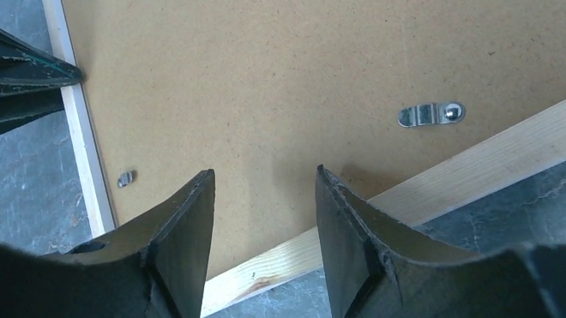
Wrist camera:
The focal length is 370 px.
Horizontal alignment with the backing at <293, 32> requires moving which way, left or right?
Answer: right
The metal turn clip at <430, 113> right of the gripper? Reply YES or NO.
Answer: YES
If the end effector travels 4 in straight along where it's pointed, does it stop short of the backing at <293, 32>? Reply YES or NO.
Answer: NO
